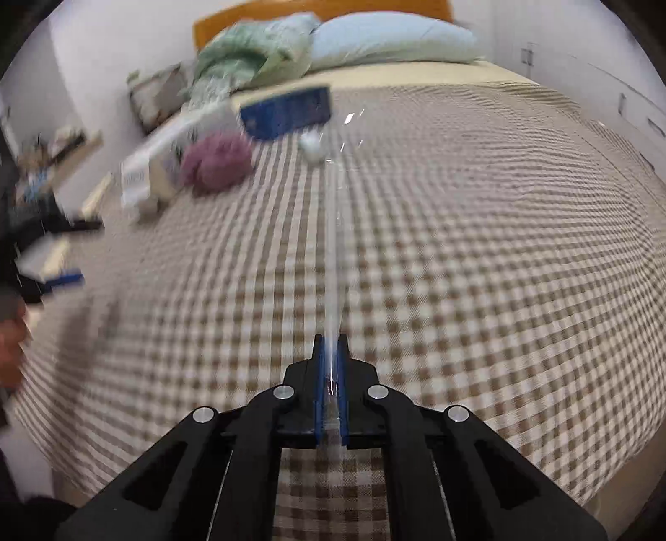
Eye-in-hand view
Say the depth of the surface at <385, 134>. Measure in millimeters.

306 millimeters from the camera.

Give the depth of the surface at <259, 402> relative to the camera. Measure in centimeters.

Around 7.3 centimeters.

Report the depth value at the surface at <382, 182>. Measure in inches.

Roughly 9.1 inches from the viewpoint.

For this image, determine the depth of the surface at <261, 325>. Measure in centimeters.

15.2 centimeters.

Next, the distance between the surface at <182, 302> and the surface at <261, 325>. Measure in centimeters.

Somewhere around 7.4 centimeters.

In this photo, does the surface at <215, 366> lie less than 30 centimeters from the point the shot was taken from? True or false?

True.

